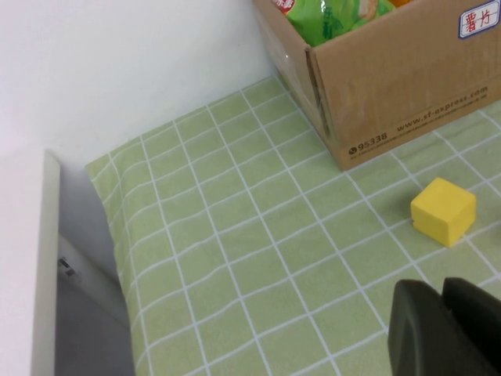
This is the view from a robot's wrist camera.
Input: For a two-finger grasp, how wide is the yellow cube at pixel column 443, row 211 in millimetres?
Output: 53 millimeters
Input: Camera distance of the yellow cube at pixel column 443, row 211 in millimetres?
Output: 384 millimeters
